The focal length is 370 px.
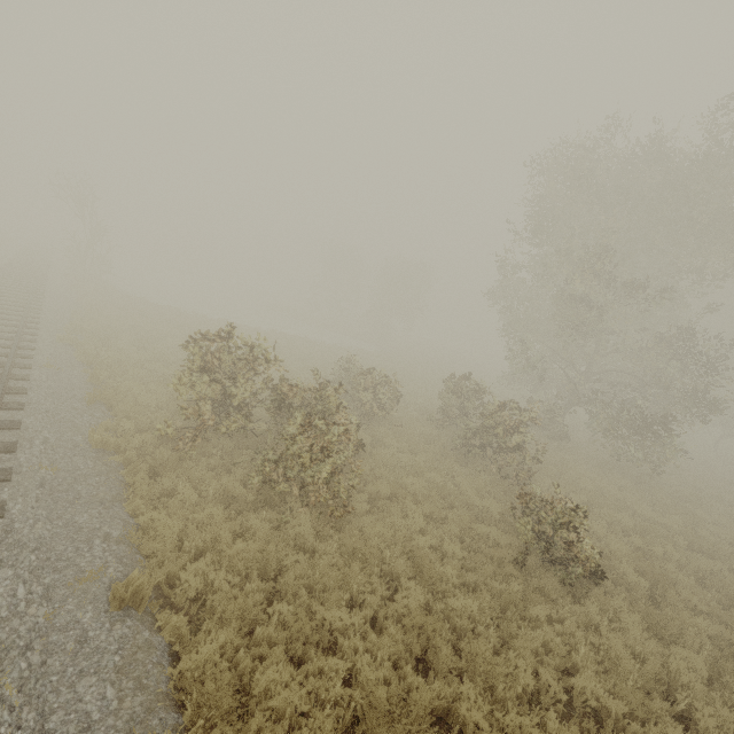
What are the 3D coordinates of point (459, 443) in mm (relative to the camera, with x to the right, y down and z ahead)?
(3600, 2974, 14312)

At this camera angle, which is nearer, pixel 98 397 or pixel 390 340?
pixel 98 397

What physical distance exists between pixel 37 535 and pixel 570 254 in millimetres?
20747

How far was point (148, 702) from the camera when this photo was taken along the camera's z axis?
13.1 feet

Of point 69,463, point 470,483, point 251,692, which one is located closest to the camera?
point 251,692

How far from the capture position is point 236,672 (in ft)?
15.5

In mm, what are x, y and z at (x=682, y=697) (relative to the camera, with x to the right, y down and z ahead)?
(5182, 5427, 6020)

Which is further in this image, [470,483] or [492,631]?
[470,483]

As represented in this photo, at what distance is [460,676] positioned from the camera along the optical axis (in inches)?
230

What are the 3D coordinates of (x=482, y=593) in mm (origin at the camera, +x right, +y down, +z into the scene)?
(2393, 4704, 7621)

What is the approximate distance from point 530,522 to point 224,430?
7.60m

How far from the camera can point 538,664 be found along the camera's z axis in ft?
19.8

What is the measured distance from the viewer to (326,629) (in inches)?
225

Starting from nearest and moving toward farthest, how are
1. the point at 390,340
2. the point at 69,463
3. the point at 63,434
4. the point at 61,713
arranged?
the point at 61,713
the point at 69,463
the point at 63,434
the point at 390,340

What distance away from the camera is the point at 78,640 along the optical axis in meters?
4.36

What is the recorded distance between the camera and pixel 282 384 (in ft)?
32.9

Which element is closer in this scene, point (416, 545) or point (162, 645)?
point (162, 645)

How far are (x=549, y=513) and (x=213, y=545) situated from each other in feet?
24.1

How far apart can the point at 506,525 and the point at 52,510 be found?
10.2 metres

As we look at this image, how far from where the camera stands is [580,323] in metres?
17.9
